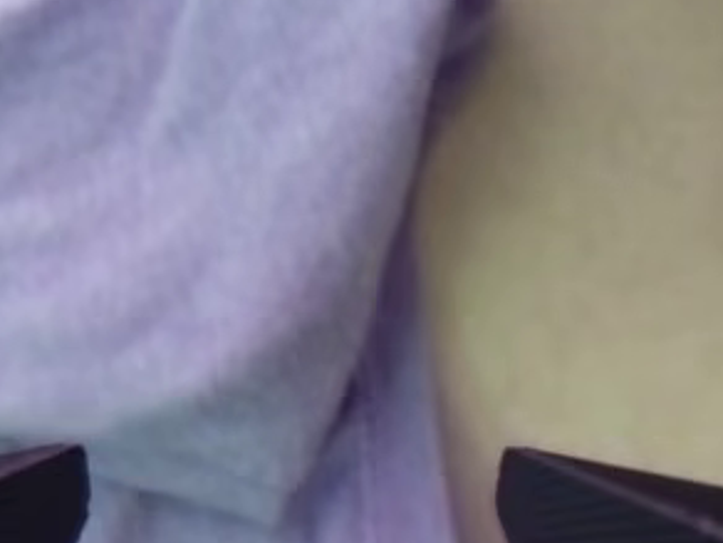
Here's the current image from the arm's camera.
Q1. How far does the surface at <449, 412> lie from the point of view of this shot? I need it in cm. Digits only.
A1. 17

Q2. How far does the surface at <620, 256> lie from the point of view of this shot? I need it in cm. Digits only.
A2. 16

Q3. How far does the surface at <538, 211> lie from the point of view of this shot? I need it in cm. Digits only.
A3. 16

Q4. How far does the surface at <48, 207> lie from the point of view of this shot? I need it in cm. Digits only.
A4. 15

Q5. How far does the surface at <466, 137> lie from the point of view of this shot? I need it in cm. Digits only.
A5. 16

